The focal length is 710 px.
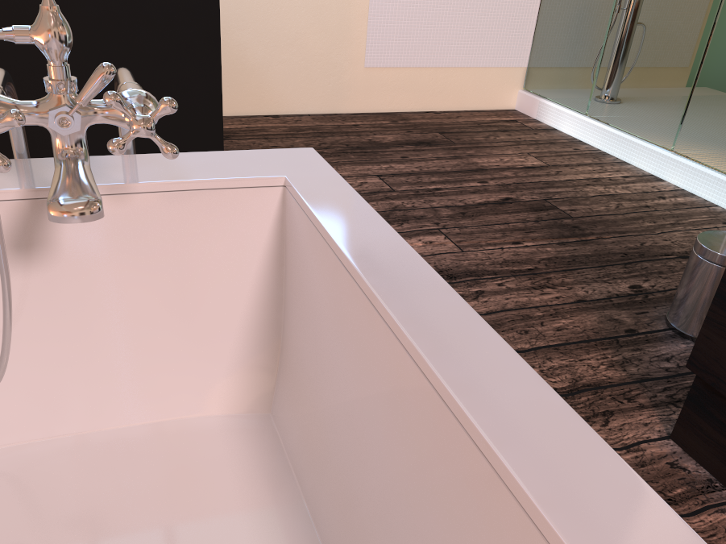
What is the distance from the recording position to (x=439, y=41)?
419cm

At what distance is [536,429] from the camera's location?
0.58 meters

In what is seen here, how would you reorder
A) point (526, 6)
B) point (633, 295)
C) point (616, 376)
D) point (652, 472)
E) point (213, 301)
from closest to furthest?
point (213, 301), point (652, 472), point (616, 376), point (633, 295), point (526, 6)

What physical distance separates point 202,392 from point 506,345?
2.01 feet

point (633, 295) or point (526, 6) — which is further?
point (526, 6)

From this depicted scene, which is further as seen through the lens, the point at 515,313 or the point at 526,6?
the point at 526,6

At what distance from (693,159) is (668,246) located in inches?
32.1

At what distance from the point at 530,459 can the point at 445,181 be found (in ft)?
8.90

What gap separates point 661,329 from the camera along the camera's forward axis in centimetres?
211

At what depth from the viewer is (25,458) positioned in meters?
1.03

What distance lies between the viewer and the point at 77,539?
2.99 feet

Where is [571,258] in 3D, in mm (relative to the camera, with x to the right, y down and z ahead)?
(736, -48, 2525)

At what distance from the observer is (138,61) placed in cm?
263

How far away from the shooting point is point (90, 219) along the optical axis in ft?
2.38

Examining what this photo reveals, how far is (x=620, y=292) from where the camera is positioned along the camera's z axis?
90.9 inches

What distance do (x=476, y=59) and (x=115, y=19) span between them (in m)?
2.39

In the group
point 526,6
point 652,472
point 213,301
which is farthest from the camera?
point 526,6

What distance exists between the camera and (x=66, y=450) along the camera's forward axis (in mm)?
1054

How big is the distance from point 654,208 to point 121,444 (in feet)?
8.55

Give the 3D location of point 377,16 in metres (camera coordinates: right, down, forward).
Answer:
(0.08, -1.42, 3.99)

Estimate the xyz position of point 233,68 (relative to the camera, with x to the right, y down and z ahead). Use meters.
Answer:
(-0.70, -1.09, 3.86)

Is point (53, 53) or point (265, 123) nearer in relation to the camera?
point (53, 53)

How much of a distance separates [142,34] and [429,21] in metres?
2.00
